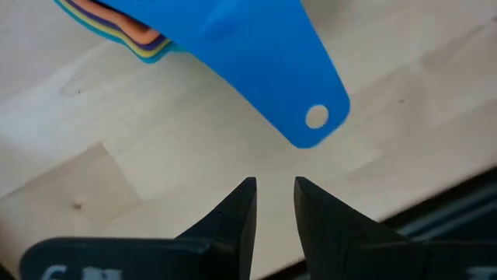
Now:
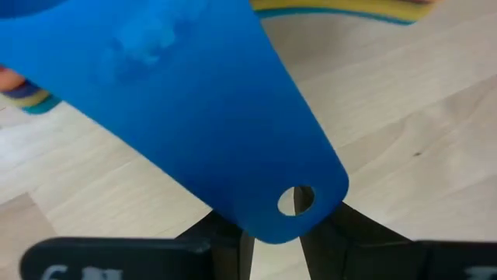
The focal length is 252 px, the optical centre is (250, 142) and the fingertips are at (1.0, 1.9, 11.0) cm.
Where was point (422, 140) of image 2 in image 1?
[405, 90]
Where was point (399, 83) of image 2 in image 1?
[386, 45]
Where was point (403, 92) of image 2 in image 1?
[389, 52]
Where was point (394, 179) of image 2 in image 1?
[384, 121]
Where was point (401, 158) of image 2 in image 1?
[389, 104]
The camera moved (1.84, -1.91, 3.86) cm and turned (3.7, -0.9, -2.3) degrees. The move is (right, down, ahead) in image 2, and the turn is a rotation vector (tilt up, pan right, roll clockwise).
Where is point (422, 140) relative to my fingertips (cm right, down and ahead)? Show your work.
Same point in image 1: (405, 90)
Lens distortion: small
Without the rotation = (405, 90) rotated by (-3.7, 0.9, 2.3) degrees = (411, 113)
Parallax in y = 113 − 140 = -27 px
Pixels from centre = 113 − 142 = -29 px
Depth = (focal length × move down − pixels from centre × move ahead) / parallax = (252 × (-1.91) − (-29) × 3.86) / (-27) = (-481.32 − (-111.94)) / (-27) = -369.38 / (-27) = 13.7 cm
Right of the camera = (x − centre x) × depth / focal length = (422 − 250) × 13.7 / 252 = 9.4 cm
Down from the camera = (y − centre y) × depth / focal length = (140 − 142) × 13.7 / 252 = -0.1 cm
Offset = (right, down, depth) − fingertips = (9.4, -0.1, 13.7) − (1.0, 1.9, 11.0) = (8.4, -2.0, 2.7) cm
Between the fingers? no
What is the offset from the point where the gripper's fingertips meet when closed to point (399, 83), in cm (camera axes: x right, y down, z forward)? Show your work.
Same point in image 1: (386, 45)
Lens distortion: small
Without the rotation = (386, 45) rotated by (-3.7, 0.9, 2.3) degrees = (392, 68)
Parallax in y = 68 − 83 = -15 px
Pixels from centre = 68 − 142 = -74 px
Depth = (focal length × move down − pixels from centre × move ahead) / parallax = (252 × (-1.91) − (-74) × 3.86) / (-15) = (-481.32 − (-285.64)) / (-15) = -195.68 / (-15) = 13.0 cm
Right of the camera = (x − centre x) × depth / focal length = (399 − 250) × 13.0 / 252 = 7.7 cm
Down from the camera = (y − centre y) × depth / focal length = (83 − 142) × 13.0 / 252 = -3.0 cm
Offset = (right, down, depth) − fingertips = (7.7, -3.0, 13.0) − (1.0, 1.9, 11.0) = (6.7, -4.9, 2.0) cm
Between the fingers? no
